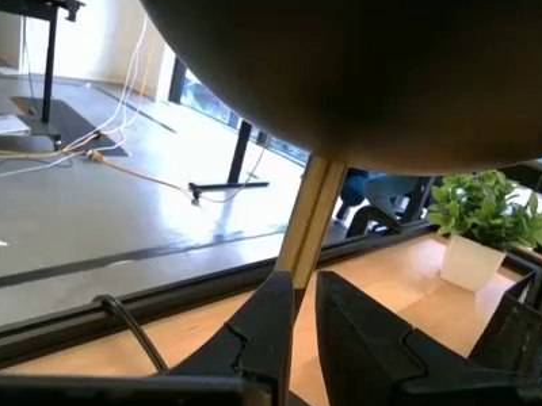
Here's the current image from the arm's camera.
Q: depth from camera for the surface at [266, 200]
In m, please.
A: 3.339 m
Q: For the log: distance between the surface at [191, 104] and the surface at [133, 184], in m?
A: 2.333 m
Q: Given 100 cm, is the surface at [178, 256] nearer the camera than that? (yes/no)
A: No
